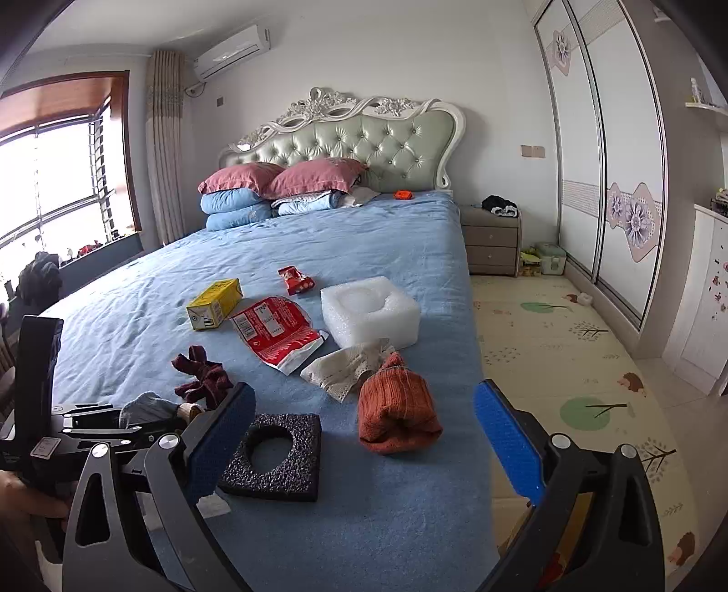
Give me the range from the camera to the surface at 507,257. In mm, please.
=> 1636mm from the camera.
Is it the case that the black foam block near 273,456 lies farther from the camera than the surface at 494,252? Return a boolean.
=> false
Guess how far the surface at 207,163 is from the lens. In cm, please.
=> It's 223.3cm away.
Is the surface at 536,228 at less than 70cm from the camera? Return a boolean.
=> false
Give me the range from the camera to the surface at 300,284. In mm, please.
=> I'd estimate 455mm.
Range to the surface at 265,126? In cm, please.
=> About 192.7cm.
